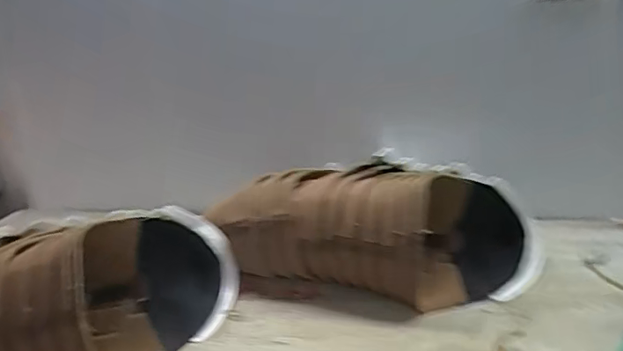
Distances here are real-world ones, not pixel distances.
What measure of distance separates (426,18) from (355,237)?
0.941 feet

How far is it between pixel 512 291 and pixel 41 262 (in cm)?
60.1

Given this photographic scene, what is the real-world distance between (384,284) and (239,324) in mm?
206

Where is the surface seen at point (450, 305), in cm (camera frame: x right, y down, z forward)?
(19.1, 17.8, 72.1)

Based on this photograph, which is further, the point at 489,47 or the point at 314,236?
the point at 489,47

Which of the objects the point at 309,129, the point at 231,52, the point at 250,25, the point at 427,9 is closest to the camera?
the point at 427,9

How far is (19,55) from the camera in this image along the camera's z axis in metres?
1.003

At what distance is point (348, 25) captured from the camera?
61.5 centimetres

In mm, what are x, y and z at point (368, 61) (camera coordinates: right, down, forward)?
(80, -162, 746)

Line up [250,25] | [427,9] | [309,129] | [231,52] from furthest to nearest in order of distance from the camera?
[309,129] → [231,52] → [250,25] → [427,9]

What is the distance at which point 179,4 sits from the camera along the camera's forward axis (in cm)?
74.5

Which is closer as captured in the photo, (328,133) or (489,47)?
(489,47)

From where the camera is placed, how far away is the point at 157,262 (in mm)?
686

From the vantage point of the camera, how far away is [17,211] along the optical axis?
3.580 feet

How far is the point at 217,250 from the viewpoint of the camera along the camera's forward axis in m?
0.757

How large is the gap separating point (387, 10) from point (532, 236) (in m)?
0.435

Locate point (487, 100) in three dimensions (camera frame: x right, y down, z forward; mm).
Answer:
(318, -135, 949)

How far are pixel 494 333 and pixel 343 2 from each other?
0.437m

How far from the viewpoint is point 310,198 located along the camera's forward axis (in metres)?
0.730

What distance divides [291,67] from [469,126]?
40.3 centimetres

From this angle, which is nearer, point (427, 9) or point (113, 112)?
point (427, 9)

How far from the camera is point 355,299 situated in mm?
736

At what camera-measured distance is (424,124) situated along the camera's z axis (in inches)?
39.29
